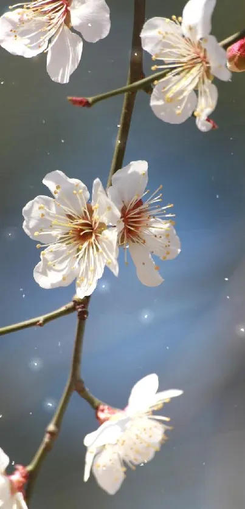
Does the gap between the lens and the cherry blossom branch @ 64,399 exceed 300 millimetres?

Nope.

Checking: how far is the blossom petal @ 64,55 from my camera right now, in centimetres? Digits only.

16.6

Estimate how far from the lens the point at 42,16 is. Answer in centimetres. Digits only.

16.8

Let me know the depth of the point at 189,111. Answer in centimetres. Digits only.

15.2

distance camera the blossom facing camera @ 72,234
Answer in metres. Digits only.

0.162

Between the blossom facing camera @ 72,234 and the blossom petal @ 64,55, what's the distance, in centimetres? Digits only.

3.7

